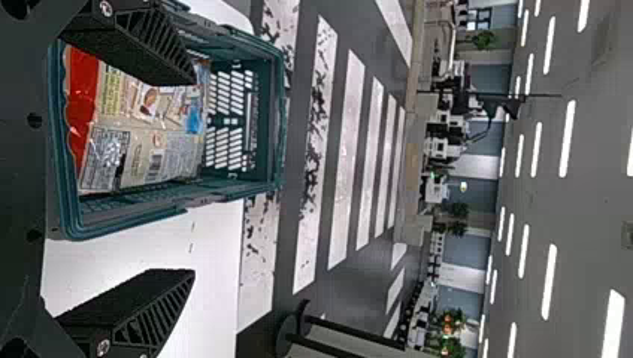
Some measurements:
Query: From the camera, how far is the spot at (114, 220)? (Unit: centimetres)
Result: Its depth is about 26.5 cm.
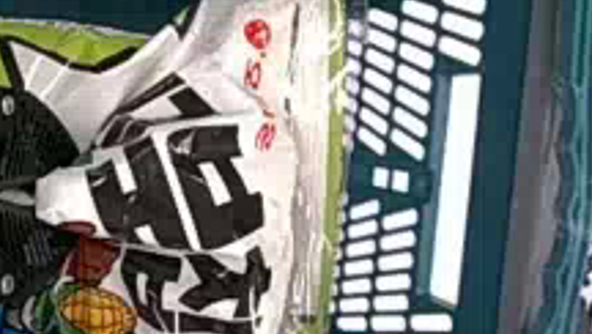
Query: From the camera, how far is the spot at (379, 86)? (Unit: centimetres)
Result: Its depth is about 26.9 cm.
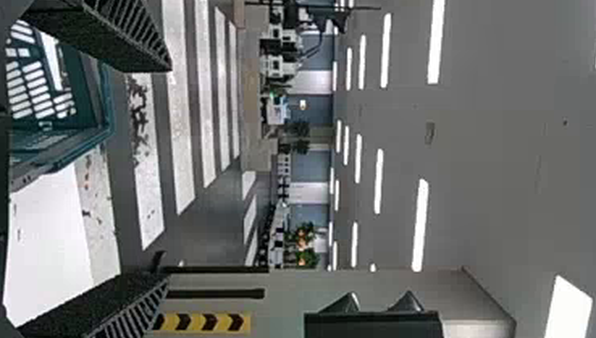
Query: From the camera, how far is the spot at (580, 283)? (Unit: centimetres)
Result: Its depth is about 189.1 cm.
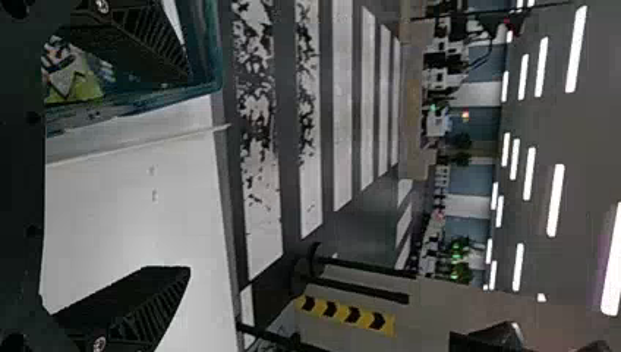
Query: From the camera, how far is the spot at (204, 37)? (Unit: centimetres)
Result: Its depth is about 34.0 cm.
